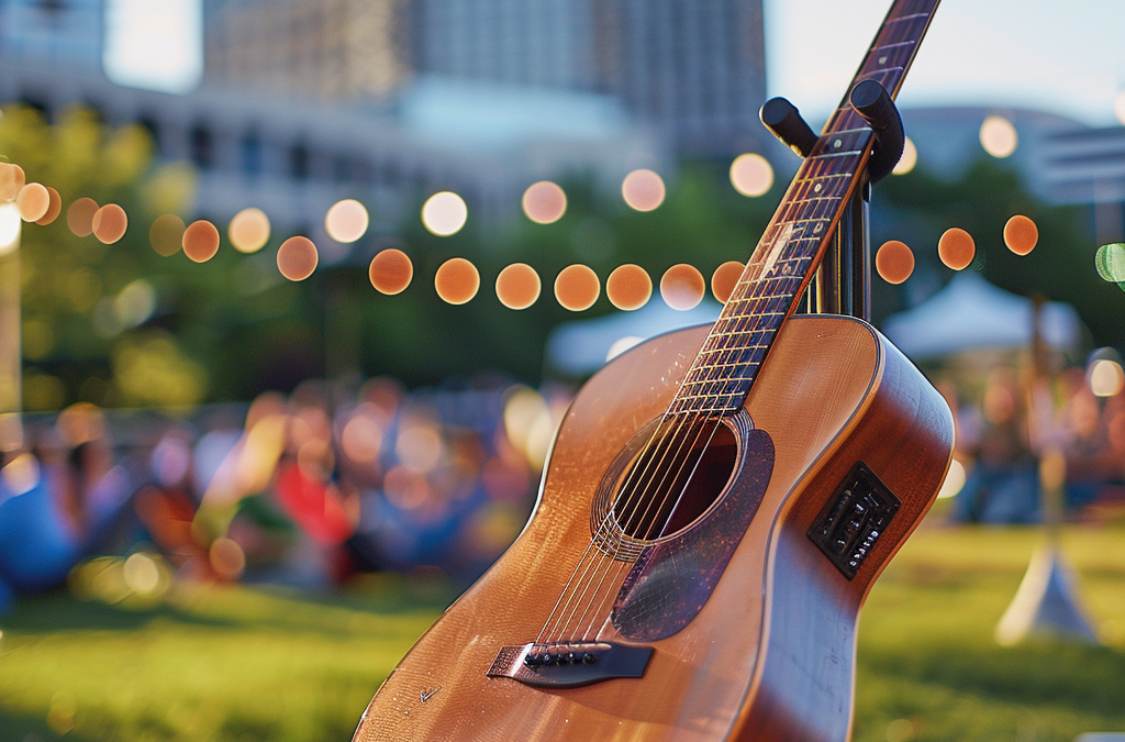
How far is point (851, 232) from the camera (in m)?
1.399
